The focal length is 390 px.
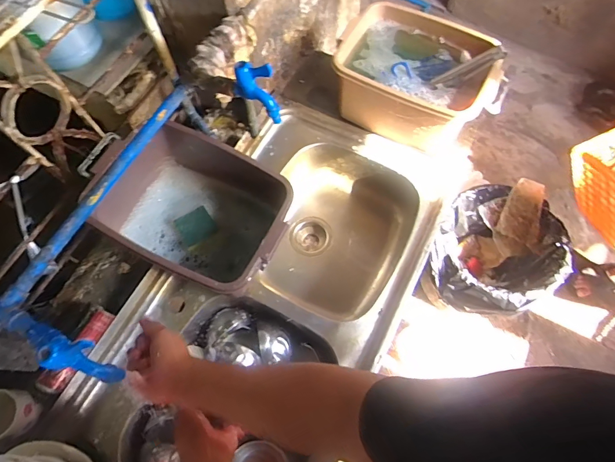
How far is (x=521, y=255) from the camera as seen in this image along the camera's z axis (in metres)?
1.27

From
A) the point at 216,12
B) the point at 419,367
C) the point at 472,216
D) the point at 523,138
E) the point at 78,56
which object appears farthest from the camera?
the point at 523,138

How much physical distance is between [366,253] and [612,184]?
676mm

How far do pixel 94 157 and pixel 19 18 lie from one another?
31.5 centimetres

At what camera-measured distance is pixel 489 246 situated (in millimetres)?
1351

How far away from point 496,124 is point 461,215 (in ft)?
2.33

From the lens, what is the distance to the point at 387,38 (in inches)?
35.32

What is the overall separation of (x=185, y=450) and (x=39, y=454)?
0.25 m

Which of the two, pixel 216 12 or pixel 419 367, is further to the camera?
pixel 419 367

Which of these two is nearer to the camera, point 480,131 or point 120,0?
point 120,0

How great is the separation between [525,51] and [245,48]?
1.64m

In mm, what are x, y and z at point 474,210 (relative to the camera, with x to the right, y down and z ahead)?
(550, -68, 1275)

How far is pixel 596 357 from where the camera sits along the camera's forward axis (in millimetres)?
1281

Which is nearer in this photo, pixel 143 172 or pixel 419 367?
pixel 143 172

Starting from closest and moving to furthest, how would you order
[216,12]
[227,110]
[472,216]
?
1. [216,12]
2. [227,110]
3. [472,216]

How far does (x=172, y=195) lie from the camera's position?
0.81 m

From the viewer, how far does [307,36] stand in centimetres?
100.7

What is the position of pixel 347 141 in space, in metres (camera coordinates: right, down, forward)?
(0.100, -0.220, 0.958)

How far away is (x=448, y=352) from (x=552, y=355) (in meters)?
0.34

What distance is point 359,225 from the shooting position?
1024mm

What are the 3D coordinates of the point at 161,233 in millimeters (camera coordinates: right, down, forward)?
(-298, 4, 793)

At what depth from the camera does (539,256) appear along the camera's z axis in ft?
4.03

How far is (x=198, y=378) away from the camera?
52.9 cm
